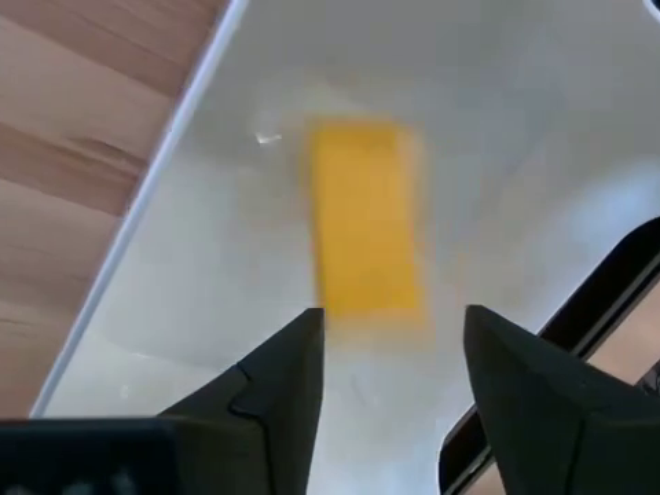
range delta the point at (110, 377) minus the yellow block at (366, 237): 0.03m.
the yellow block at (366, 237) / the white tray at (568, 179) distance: 0.08m.
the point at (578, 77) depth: 0.16m.
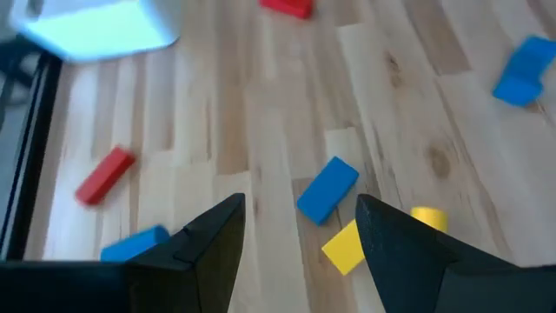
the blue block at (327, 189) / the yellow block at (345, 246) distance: 0.05m.
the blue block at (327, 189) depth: 0.26m.
